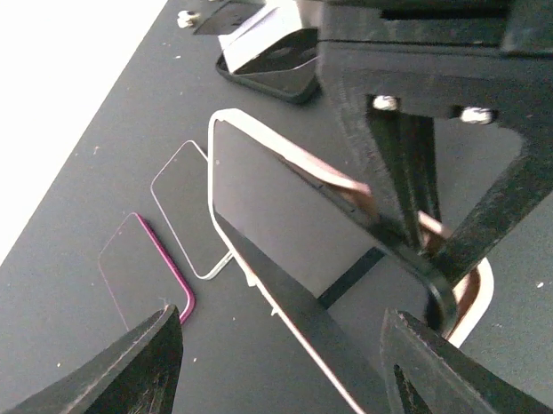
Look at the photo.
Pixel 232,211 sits 19.2 cm from the camera.
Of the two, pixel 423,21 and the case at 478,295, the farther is the case at 478,295.
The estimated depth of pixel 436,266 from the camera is 10.3 cm.
